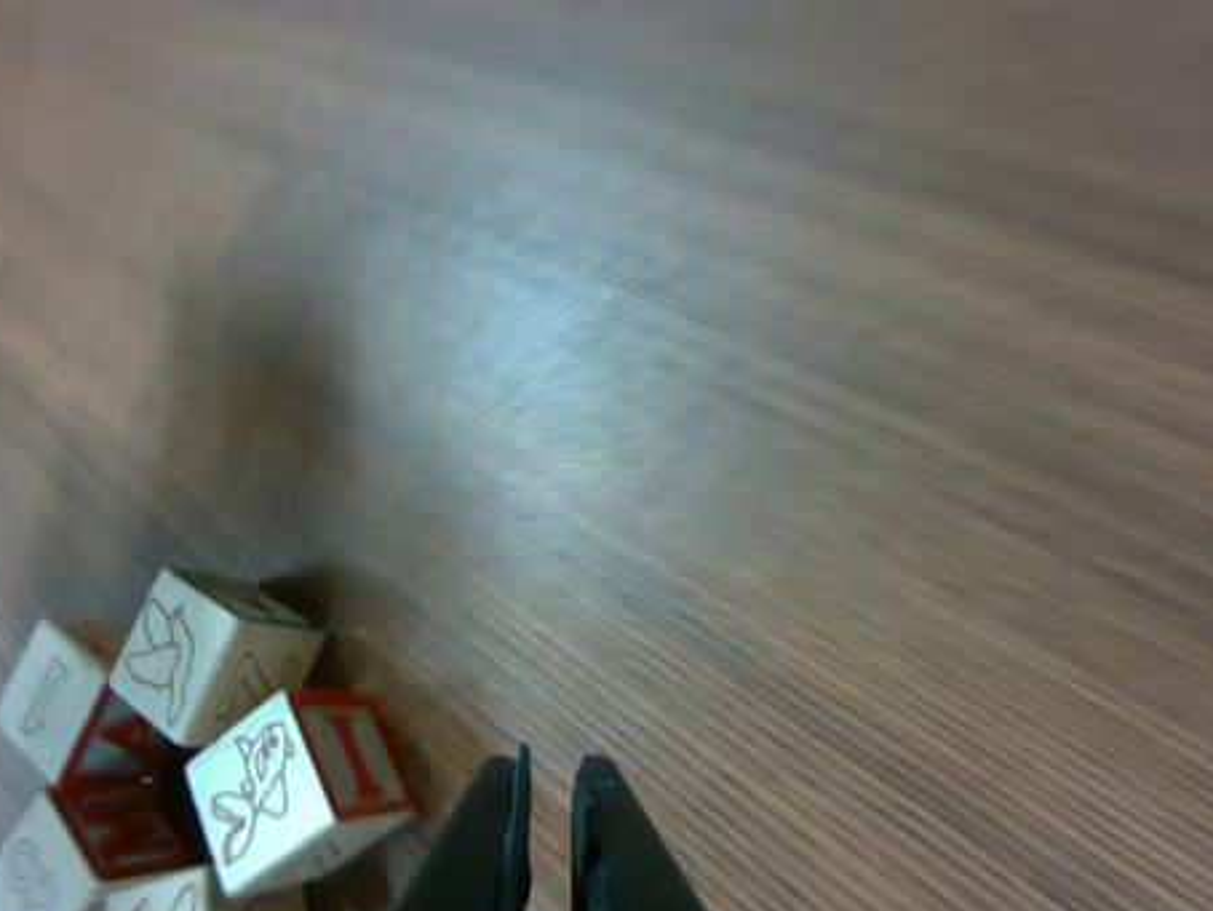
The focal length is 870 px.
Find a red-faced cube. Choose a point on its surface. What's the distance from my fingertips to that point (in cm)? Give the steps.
Where the fingertips would meet: pixel (548, 796), depth ≈ 9.5 cm
Red-faced cube: pixel (73, 730), depth ≈ 19.6 cm
Ahead = object depth − fingertip depth = 19.6 − 9.5 = 10.1 cm
Right of the fingertips ≈ -10.9 cm
Down from the fingertips ≈ 2.3 cm
Distance = √(ahead² + right² + down²) = √(10.1² + (-10.9)² + 2.3²) = 15.0 cm
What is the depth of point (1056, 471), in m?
0.15
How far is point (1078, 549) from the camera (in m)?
0.15
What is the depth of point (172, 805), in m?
0.22
